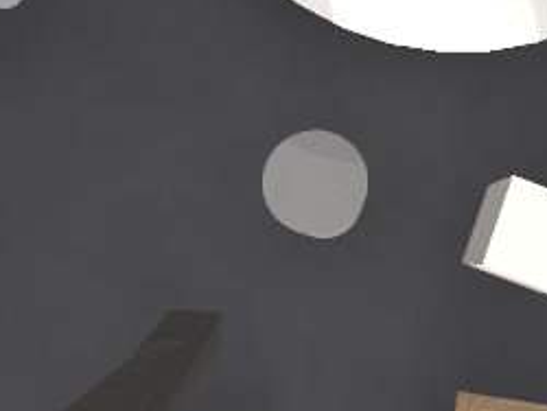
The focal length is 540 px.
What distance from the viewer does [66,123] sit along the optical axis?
19.1cm

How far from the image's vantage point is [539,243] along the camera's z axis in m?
0.141

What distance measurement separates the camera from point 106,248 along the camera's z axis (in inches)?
7.33

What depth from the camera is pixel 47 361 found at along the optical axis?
0.610 feet

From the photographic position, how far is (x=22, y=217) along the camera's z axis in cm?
19.0

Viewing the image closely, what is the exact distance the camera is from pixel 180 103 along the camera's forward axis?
0.187m

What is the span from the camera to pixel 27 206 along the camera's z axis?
19.1 cm

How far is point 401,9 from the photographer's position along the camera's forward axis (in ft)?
0.545

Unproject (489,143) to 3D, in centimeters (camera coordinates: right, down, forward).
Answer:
(7.3, -2.1, 17.2)
